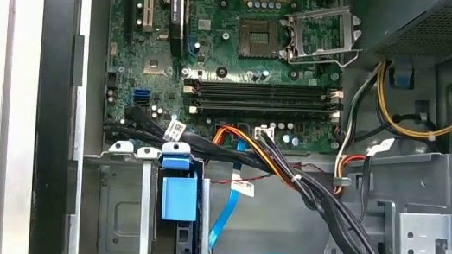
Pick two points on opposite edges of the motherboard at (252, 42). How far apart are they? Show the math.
True size ≈ 24.3 cm
Edge pixels: (109, 34), (343, 48)
Apparent size = √((343 − 109)² + (48 − 34)²) = 234 px
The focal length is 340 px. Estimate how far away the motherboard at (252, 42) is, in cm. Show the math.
Distance from the camera = focal length × true size ÷ apparent size = 340 × 24.3 ÷ 234 = 35.3 cm
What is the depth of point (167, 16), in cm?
36.2
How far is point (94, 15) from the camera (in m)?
0.30
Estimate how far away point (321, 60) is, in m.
0.35
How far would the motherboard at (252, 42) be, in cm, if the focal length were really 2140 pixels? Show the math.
Distance from the camera = focal length × true size ÷ apparent size = 2140 × 24.3 ÷ 234 = 222.2 cm
